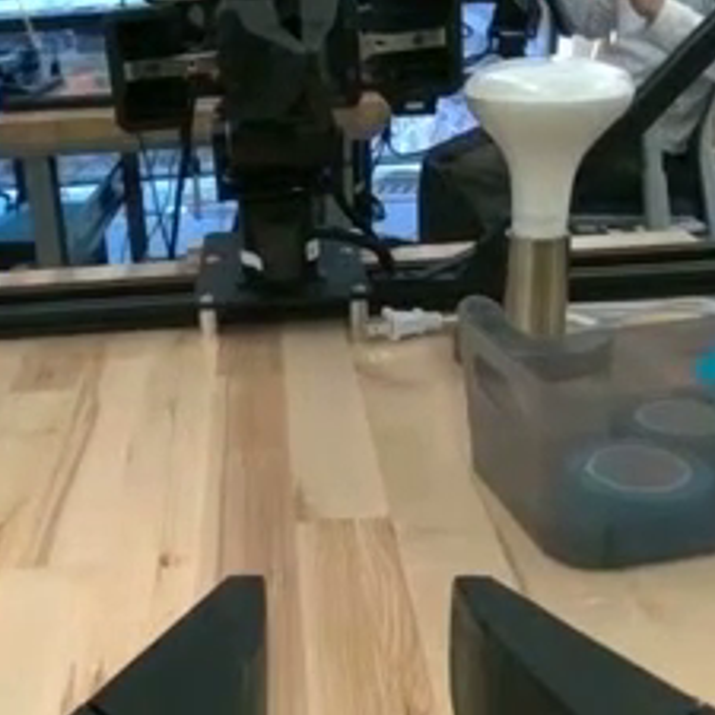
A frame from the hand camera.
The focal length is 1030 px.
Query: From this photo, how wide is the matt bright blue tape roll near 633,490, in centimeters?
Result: 6.5cm
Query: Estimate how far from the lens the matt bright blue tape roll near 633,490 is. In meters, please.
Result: 0.412m
